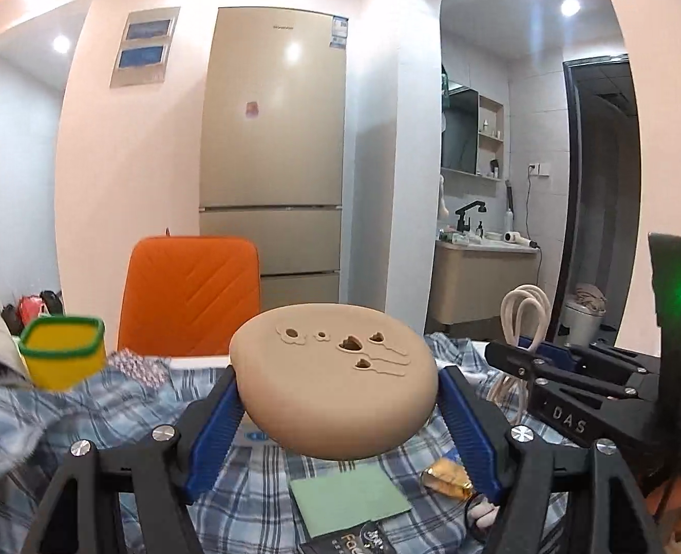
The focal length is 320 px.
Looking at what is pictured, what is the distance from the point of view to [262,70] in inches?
37.02

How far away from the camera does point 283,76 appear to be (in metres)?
0.970

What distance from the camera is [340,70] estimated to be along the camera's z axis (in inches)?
40.62

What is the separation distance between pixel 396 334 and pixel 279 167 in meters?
1.040

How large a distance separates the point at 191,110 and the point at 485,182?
1894 mm

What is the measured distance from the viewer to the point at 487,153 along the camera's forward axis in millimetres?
1911

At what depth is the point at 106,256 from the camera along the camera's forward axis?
1.327 metres

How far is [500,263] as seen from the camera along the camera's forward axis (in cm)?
158.9

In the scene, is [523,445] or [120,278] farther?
[120,278]

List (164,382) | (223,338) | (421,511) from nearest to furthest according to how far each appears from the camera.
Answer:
(421,511) < (164,382) < (223,338)

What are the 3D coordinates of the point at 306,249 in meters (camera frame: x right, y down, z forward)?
(-0.126, -0.101, 1.158)

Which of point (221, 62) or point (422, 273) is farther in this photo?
point (422, 273)

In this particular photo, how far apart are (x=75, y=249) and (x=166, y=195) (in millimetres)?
616

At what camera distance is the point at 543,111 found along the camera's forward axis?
1648mm

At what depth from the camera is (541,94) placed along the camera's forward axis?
1621 mm

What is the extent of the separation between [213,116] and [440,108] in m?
0.998

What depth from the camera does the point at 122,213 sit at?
1310 mm

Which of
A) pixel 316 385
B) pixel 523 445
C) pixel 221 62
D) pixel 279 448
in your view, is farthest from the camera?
pixel 221 62

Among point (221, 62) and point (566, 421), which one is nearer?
point (566, 421)

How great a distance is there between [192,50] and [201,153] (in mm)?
875

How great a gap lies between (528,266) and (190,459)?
6.648 feet

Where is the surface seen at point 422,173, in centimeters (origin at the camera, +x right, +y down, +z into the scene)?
(36.7, -46.5, 132.9)

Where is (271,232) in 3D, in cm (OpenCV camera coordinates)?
(-24.3, -15.8, 109.8)
